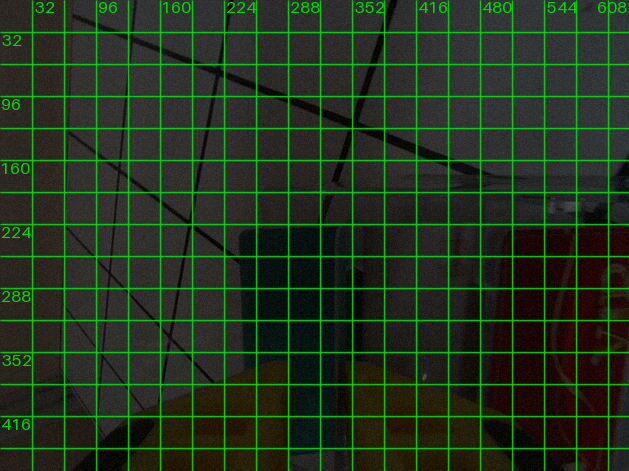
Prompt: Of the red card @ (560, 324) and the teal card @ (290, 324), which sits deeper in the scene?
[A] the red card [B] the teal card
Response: B

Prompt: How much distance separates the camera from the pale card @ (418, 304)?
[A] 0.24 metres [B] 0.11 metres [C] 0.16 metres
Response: B

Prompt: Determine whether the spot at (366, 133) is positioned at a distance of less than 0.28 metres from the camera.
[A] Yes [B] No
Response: A

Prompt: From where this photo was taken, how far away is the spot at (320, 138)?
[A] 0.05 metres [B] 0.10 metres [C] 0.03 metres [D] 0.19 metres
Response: D

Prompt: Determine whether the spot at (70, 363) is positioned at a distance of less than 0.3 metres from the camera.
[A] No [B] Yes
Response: A

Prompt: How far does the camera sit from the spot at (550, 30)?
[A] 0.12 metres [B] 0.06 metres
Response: A

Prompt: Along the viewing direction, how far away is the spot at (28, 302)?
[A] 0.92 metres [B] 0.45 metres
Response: B

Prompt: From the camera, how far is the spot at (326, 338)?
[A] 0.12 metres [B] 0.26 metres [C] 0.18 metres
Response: A

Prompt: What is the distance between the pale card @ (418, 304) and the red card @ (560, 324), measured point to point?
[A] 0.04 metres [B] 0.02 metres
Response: A

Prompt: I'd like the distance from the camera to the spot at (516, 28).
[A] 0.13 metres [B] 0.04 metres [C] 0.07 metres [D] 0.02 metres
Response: A

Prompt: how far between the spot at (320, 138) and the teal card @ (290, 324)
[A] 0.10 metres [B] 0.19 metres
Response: A

